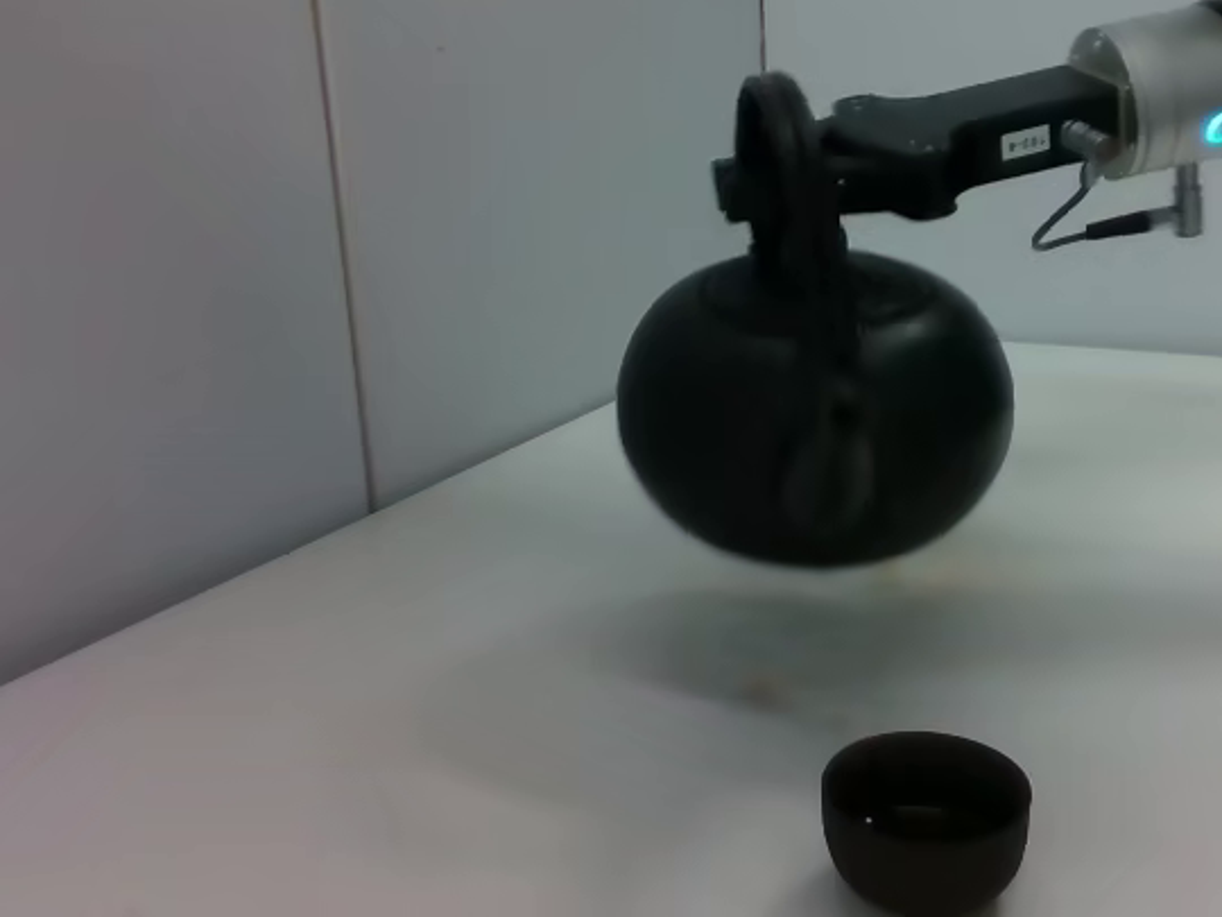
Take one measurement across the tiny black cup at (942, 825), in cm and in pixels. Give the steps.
Actual size ≈ 4.8 cm
Endpoints: (824, 825), (1028, 825)
Size in the image = 1028 − 824 = 204 px
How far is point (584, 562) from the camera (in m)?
0.575
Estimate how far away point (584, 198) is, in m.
0.771
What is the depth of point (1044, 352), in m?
0.886
